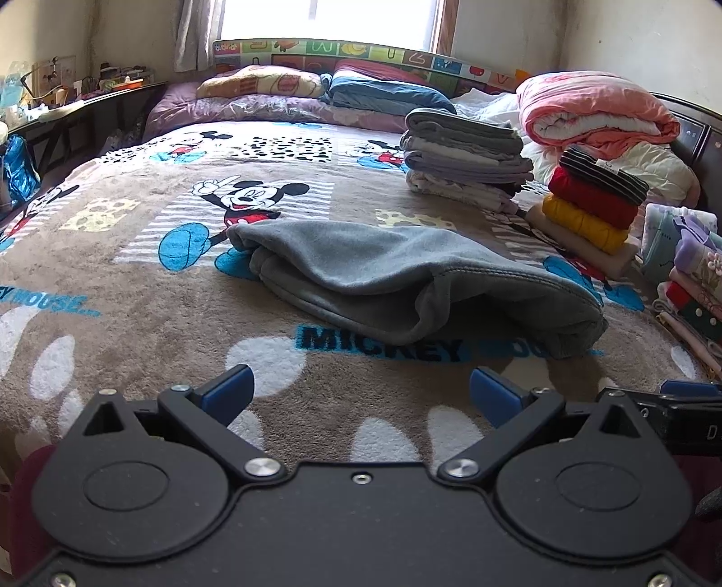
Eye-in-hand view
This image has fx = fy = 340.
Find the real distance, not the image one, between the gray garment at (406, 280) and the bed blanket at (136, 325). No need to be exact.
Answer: 277mm
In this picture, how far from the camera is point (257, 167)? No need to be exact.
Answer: 695mm
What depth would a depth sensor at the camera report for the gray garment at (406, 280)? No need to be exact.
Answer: 314mm
